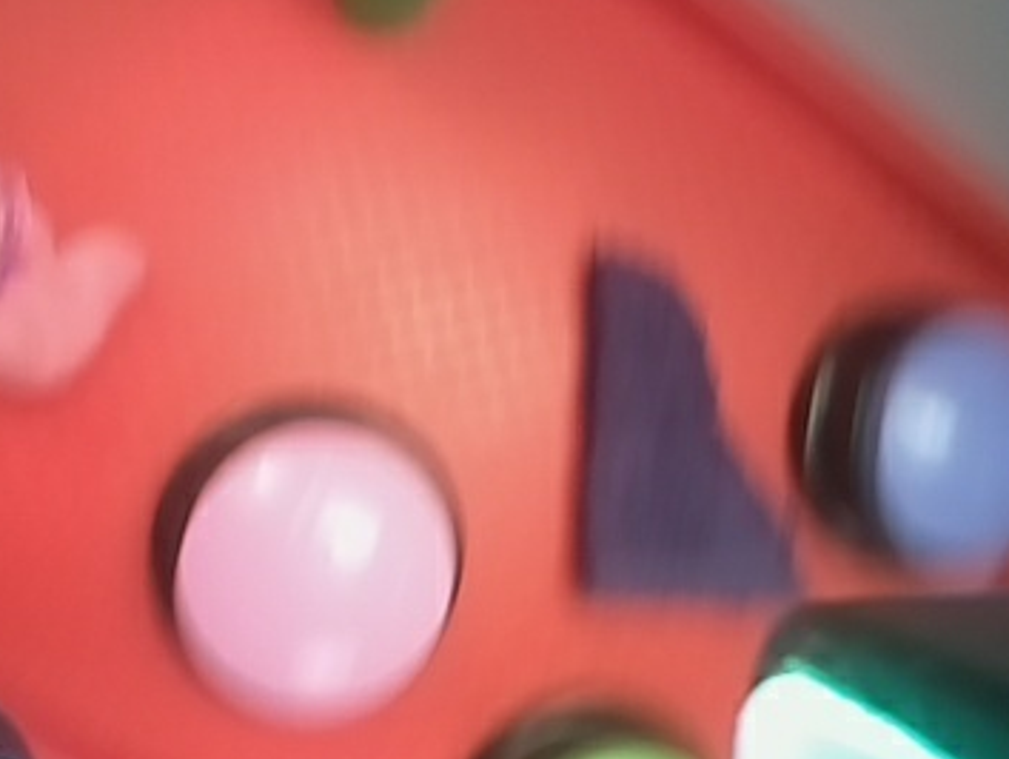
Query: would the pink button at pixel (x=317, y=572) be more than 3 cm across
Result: Yes.
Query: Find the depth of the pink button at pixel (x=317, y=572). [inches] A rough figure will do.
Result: 9 in.
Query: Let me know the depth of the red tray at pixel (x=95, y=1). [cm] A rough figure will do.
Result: 25 cm.
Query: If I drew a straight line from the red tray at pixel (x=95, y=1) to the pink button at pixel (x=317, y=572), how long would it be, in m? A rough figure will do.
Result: 0.16 m.
